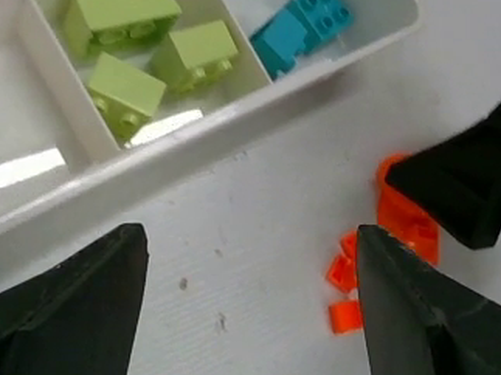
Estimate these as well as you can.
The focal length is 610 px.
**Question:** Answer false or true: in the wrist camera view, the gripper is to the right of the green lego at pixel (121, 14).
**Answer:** True

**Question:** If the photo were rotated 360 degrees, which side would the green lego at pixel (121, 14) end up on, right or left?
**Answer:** Left

